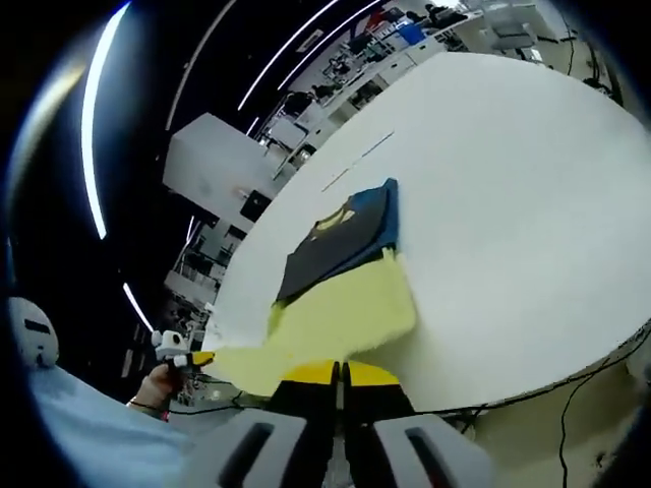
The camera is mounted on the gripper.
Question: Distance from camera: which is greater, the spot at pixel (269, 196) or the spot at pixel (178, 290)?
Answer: The spot at pixel (178, 290) is more distant.

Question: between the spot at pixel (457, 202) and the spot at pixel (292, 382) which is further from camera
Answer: I'd go with the spot at pixel (457, 202).

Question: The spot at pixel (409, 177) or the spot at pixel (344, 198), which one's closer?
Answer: The nearer one is the spot at pixel (409, 177).

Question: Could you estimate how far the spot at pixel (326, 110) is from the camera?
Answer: That's 213.5 cm.

